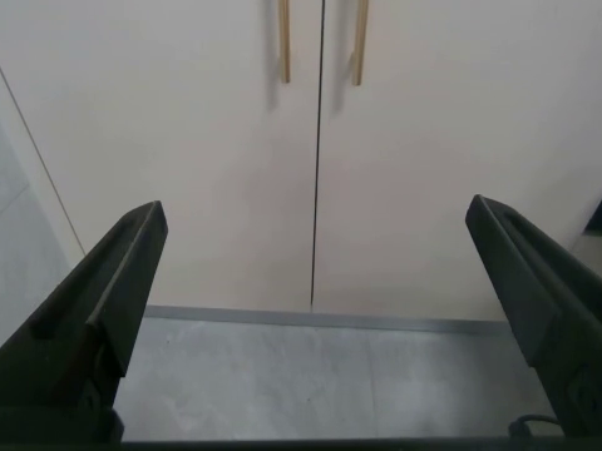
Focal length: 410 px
How far does the camera sit from the shut cabinet doors located at [166, 149] in inches?
21.8 in
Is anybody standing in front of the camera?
No, nobody is there.
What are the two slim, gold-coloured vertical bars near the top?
They are the handles of a pair of cabinet doors.
The grey floor tiles located at [302, 375] are how far from the camera in inches?
30.8 in
What's the depth to pixel [305, 397] in inches?
29.4 in
Which is nearest the camera out of pixel [156, 375] and pixel [43, 178]?
pixel [43, 178]
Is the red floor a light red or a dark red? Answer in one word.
Grey
